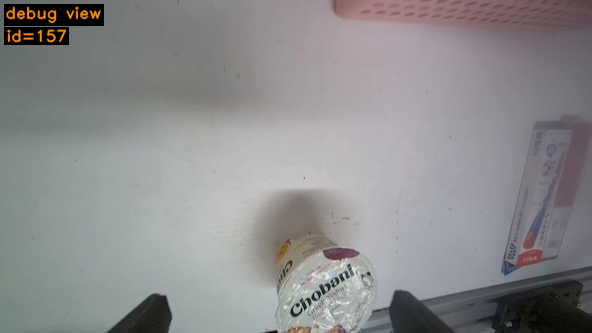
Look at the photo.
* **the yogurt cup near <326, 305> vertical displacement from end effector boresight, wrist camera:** Down: 99mm.
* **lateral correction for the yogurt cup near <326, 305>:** Right.
